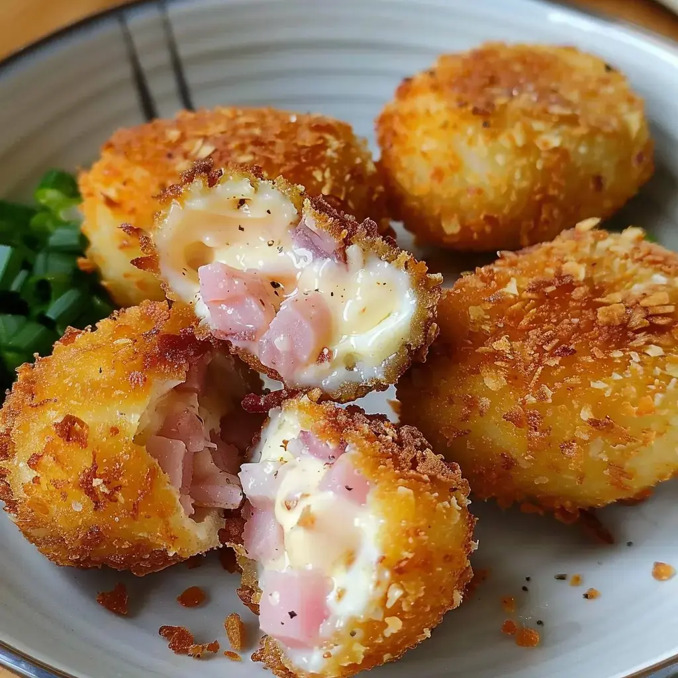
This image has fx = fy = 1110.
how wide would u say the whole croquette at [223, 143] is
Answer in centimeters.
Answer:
4 cm
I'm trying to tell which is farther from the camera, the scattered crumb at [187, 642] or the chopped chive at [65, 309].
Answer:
the chopped chive
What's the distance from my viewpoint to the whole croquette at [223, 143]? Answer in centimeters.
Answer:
24 cm
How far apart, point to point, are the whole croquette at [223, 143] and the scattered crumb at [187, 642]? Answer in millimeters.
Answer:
105 mm
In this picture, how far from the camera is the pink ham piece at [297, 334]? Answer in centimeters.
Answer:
19 cm
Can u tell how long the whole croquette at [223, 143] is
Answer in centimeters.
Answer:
6 cm
